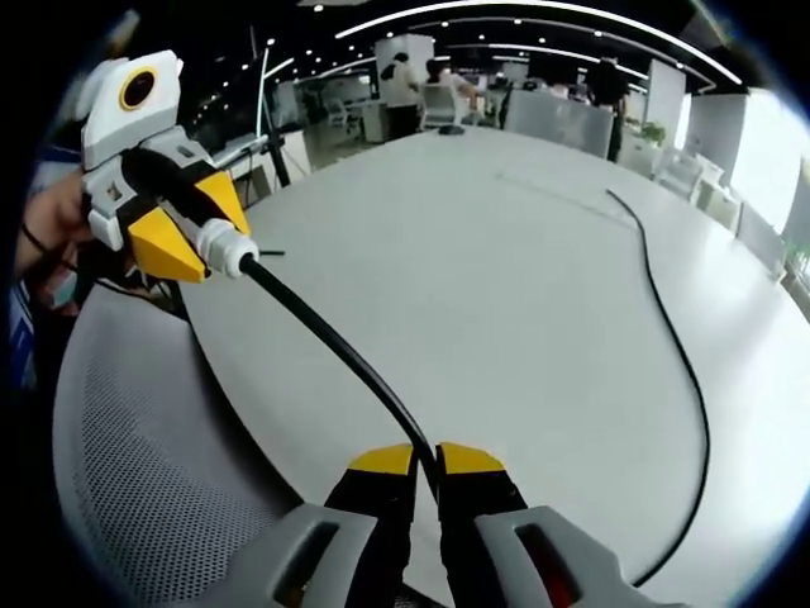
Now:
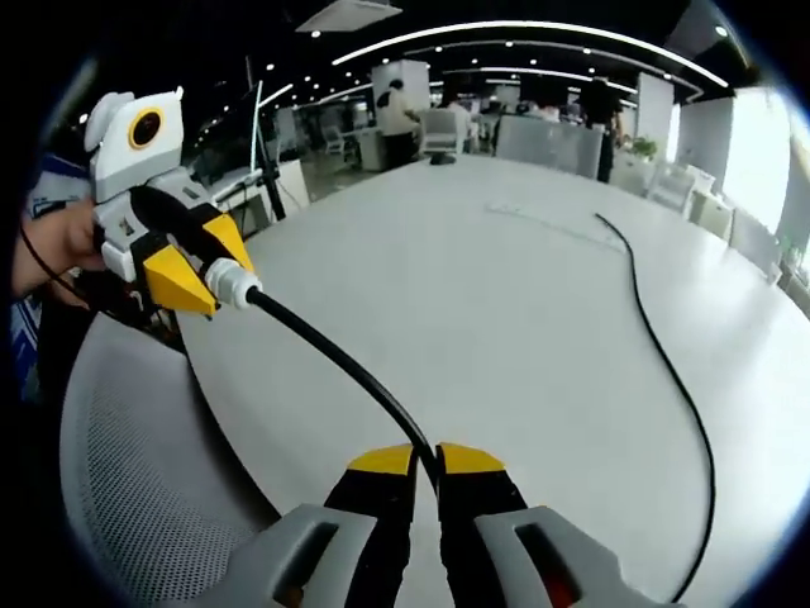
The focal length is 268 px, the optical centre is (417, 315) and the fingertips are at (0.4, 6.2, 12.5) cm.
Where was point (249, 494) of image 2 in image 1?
[258, 467]
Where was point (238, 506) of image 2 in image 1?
[246, 480]
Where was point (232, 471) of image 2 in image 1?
[240, 440]
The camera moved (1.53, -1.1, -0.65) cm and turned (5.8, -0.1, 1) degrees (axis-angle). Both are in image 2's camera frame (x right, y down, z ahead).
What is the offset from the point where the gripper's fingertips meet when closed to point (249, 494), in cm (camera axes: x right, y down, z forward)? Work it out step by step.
Match in image 1: (258, 467)
Lens distortion: too large to triangulate
Depth by eye ~ 16.4 cm
Right of the camera ~ -14.9 cm
Down from the camera ~ 16.0 cm
From the fingertips = (right, down, depth) - fingertips = (-14.9, 16.0, 16.4) - (0.4, 6.2, 12.5) = (-15.3, 9.8, 3.9) cm
If I closed now, would that point be between the fingertips? no
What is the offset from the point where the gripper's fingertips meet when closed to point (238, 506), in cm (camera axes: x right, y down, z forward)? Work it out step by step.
Match in image 1: (246, 480)
Lens distortion: too large to triangulate
Depth by eye ~ 14.8 cm
Right of the camera ~ -15.5 cm
Down from the camera ~ 16.5 cm
From the fingertips = (right, down, depth) - fingertips = (-15.5, 16.5, 14.8) - (0.4, 6.2, 12.5) = (-15.9, 10.3, 2.3) cm
If I closed now, would that point be between the fingertips? no
